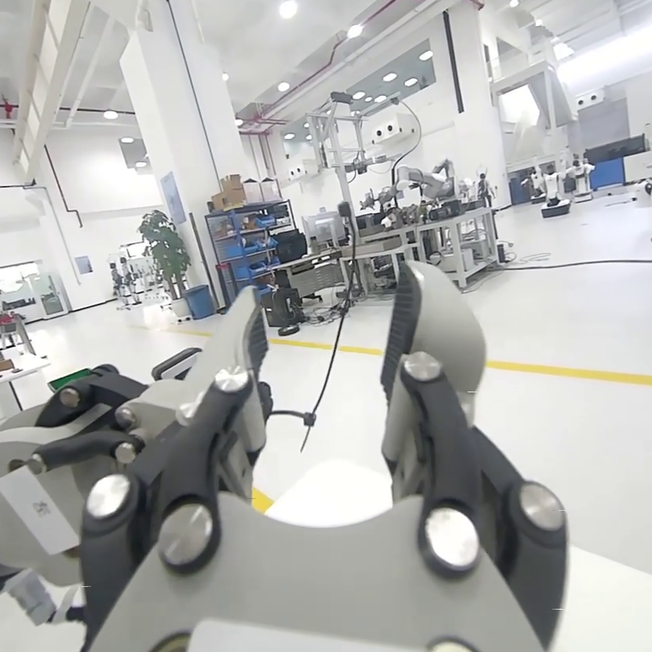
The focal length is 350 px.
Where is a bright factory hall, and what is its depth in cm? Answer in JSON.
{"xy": [119, 134], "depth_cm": 658.1}
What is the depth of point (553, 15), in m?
5.311
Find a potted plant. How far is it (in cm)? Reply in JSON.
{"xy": [157, 229], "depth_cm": 555.4}
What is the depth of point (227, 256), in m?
5.276
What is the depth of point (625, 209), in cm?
525.3
